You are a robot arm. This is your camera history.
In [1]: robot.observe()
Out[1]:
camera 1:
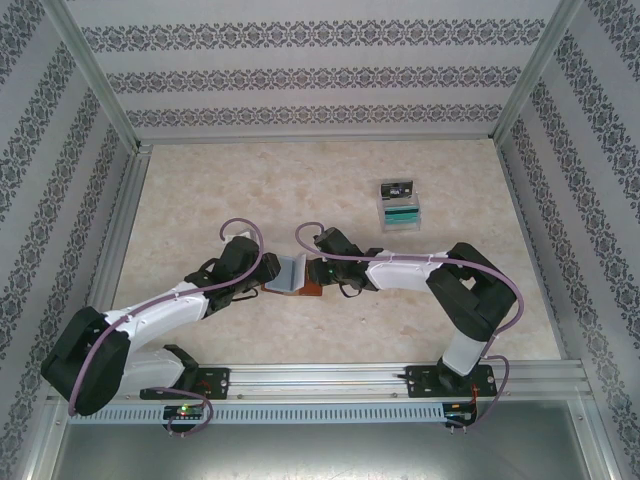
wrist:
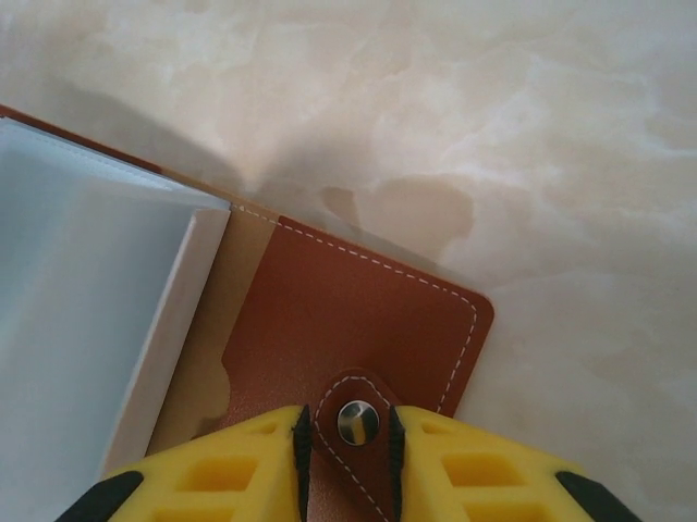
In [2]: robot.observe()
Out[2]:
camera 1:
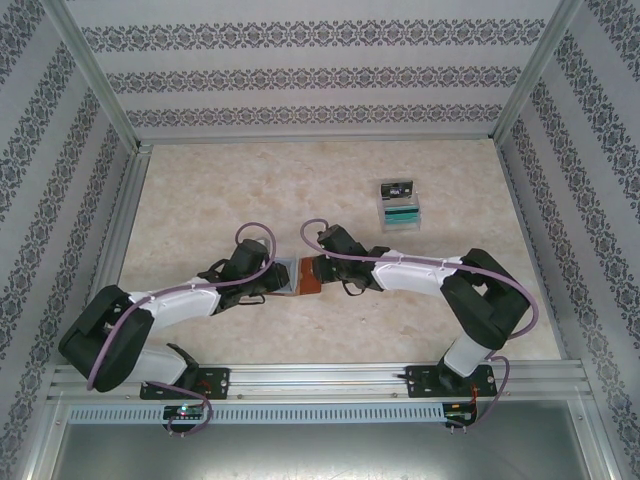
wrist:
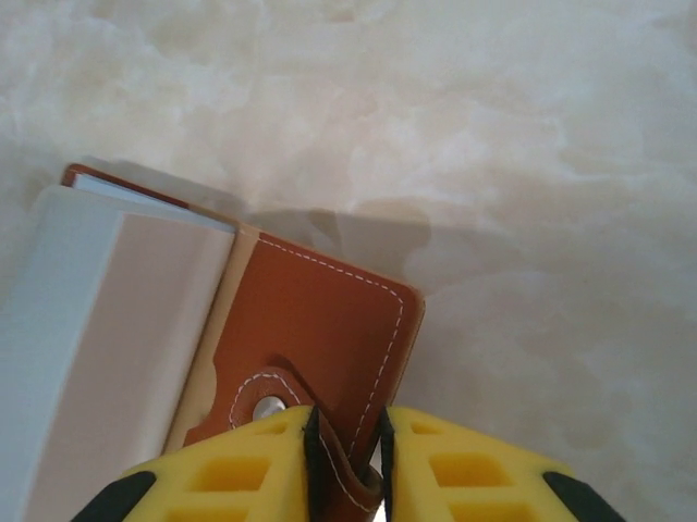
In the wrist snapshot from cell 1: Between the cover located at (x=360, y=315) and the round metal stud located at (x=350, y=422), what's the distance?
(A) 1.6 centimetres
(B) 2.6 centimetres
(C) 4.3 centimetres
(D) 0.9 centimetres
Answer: (B)
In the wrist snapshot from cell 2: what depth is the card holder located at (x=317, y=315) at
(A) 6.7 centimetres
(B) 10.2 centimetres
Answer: (B)
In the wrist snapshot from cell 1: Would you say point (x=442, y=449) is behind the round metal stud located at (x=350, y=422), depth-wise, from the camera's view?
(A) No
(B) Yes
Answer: (A)
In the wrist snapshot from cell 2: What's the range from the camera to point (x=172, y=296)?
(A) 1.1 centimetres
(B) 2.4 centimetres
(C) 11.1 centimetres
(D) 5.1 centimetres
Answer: (C)
